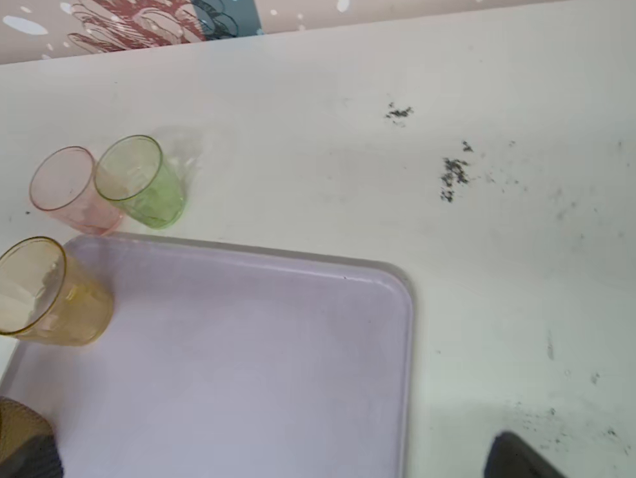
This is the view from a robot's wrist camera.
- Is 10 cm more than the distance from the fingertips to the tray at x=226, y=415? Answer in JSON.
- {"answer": false}
